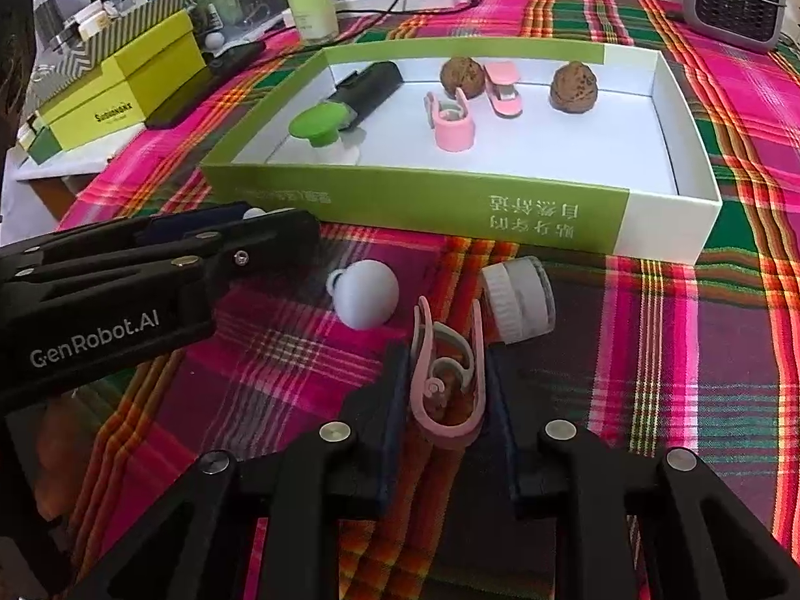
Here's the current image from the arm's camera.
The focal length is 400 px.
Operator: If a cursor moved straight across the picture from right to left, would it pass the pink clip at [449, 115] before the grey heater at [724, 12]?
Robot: no
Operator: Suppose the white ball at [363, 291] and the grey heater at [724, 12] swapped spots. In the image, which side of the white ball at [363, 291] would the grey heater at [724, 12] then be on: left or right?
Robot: left
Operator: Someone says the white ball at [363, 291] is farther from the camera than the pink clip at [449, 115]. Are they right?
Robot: no
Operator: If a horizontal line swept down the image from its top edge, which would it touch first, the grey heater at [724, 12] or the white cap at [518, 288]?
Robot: the grey heater
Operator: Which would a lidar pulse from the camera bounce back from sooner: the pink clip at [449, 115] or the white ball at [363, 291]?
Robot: the white ball
